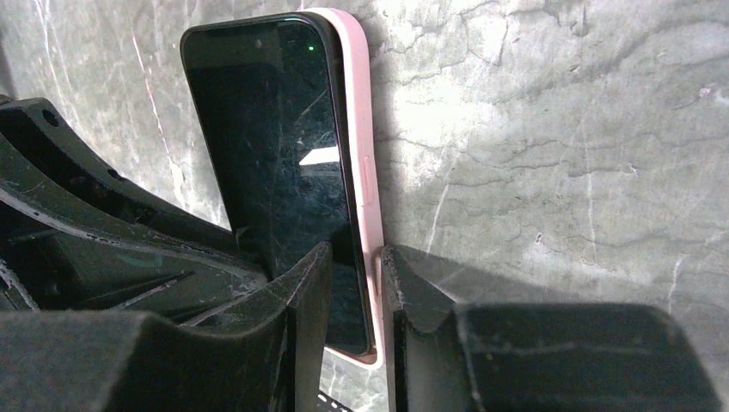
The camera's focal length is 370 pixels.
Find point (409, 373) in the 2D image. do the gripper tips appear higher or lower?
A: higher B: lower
A
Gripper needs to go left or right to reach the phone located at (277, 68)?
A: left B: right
A
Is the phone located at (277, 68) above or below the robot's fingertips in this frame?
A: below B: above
B
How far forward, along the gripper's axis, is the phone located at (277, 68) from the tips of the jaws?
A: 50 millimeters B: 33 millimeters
B
